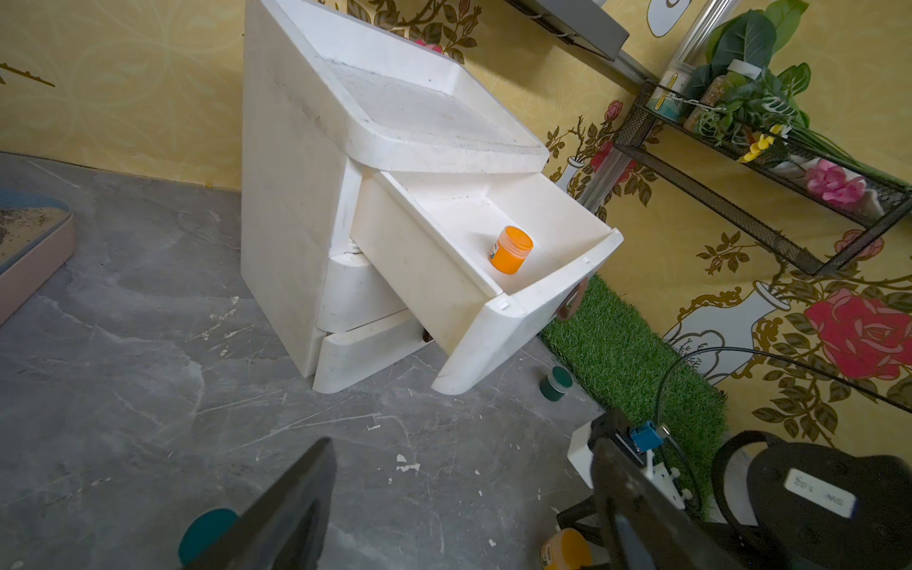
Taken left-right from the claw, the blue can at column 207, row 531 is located one hundred fifty-eight millimetres to the left.
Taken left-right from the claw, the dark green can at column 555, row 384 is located one hundred thirty-two millimetres to the right.
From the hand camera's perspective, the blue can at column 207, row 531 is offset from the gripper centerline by one hundred thirty-six millimetres down.
